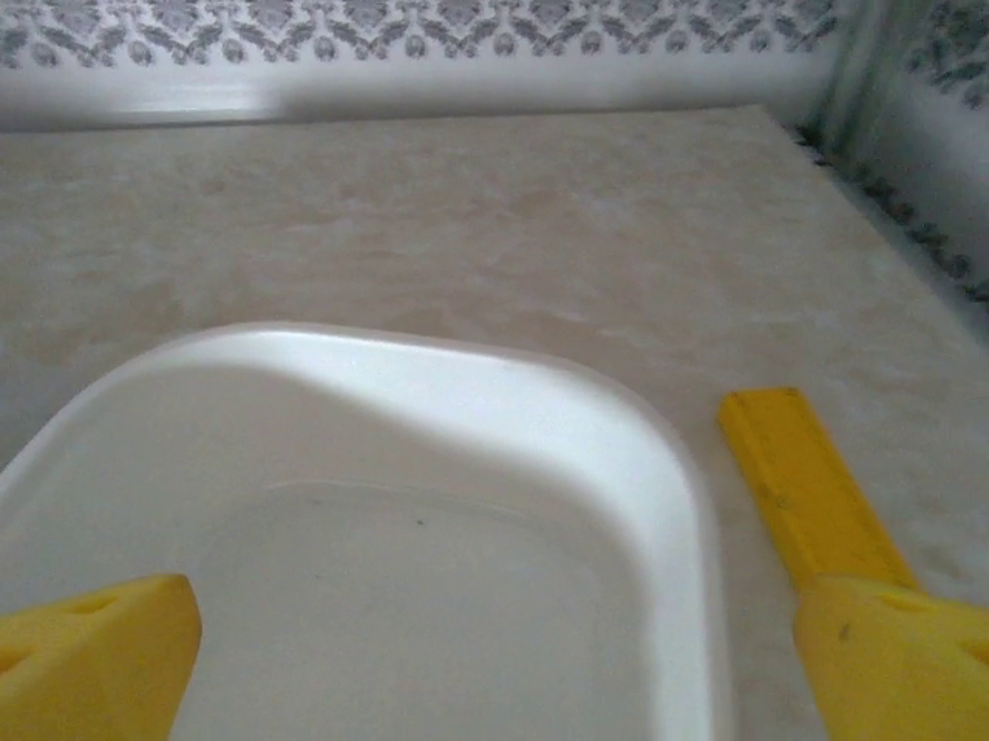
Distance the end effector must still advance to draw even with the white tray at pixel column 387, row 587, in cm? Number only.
7.2
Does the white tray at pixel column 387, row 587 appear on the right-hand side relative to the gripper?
No
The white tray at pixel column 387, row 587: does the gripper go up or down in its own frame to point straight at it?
down
